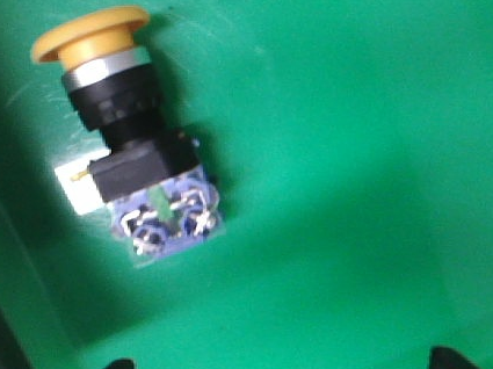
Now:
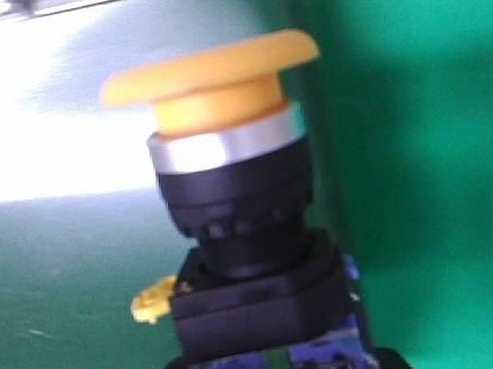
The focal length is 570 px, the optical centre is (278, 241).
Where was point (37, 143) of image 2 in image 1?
out of view
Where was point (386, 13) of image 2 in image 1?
out of view
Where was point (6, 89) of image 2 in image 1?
out of view
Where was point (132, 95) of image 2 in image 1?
moved
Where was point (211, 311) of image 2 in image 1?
moved
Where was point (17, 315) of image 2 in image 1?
out of view
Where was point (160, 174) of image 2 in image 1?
moved
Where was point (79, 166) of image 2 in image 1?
out of view
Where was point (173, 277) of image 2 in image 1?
moved
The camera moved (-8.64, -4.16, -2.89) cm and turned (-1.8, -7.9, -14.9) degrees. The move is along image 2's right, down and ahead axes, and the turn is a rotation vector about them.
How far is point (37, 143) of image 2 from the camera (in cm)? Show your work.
In image 1: out of view, so can't triangulate
Depth by eye: about 18.7 cm
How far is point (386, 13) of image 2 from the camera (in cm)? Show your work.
In image 1: out of view, so can't triangulate
Depth by eye: about 23.4 cm
